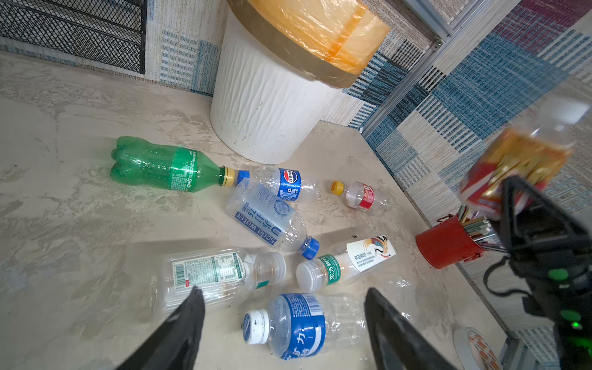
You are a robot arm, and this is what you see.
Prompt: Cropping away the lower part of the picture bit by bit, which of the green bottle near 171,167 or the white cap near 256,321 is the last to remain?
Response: The green bottle

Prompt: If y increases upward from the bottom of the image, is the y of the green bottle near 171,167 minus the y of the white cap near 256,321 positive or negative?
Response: Positive

